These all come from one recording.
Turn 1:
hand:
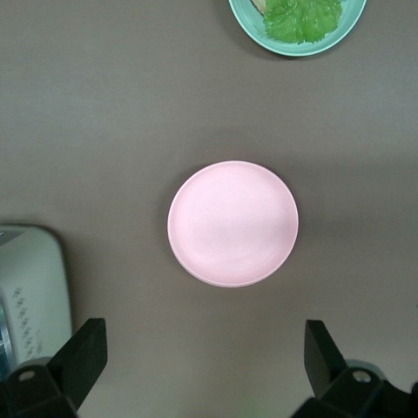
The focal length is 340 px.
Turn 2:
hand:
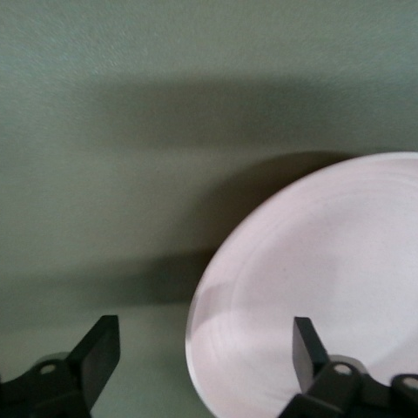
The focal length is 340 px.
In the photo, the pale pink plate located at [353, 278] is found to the right of the gripper.
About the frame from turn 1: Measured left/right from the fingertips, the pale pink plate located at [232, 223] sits 2 centimetres right.
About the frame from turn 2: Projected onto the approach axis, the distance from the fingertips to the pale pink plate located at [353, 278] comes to 3 centimetres.
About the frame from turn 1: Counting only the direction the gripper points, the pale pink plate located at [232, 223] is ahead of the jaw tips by 37 centimetres.
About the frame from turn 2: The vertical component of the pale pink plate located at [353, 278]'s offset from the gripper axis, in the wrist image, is 2 centimetres up.
